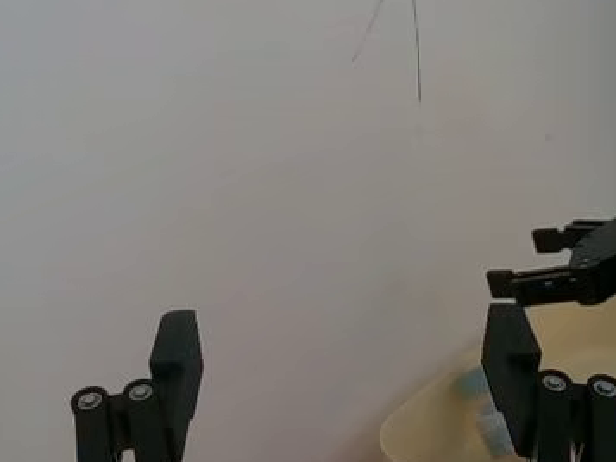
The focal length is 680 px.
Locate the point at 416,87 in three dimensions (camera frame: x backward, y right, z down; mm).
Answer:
(-561, 90, -119)

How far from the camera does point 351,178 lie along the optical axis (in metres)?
0.51

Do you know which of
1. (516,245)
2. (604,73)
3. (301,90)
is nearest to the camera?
(301,90)

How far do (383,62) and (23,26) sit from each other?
11.16 inches

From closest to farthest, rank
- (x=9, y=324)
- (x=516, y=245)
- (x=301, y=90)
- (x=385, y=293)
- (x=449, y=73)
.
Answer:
(x=9, y=324) < (x=301, y=90) < (x=385, y=293) < (x=449, y=73) < (x=516, y=245)

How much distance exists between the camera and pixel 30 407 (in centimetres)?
32.8

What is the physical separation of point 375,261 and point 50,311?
264 mm

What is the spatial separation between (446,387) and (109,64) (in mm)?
366

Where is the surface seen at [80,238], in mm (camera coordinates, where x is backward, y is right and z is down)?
(-347, -115, 4)

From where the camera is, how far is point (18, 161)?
328 millimetres

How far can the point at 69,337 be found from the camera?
34.3 cm

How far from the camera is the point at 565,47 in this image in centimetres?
72.6

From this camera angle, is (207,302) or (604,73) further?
(604,73)

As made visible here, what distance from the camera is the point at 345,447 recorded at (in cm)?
50.8

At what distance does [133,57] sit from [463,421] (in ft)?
1.30

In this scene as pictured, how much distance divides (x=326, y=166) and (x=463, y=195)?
0.583 feet

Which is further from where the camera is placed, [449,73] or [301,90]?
[449,73]

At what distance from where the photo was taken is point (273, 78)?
1.472ft

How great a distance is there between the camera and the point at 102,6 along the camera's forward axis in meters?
0.36

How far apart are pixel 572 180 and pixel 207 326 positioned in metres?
0.50

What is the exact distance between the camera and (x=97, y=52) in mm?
356

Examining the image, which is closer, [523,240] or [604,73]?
[523,240]

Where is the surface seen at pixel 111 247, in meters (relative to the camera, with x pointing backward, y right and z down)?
(-0.360, -0.103, 0.009)
